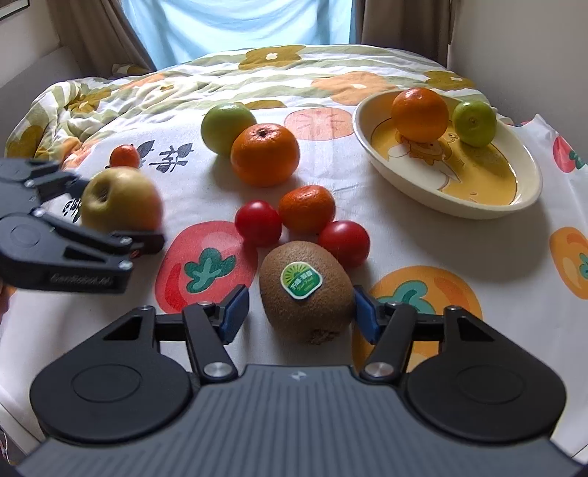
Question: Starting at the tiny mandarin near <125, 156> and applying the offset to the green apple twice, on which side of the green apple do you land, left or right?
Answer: right

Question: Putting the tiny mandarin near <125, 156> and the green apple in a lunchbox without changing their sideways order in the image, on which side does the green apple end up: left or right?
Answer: right

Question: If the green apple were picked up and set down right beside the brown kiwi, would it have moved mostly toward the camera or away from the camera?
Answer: toward the camera

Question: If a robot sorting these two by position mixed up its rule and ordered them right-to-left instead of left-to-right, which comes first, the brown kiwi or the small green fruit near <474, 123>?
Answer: the small green fruit

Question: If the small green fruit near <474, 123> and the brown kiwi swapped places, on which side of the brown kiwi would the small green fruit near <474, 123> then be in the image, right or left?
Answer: left

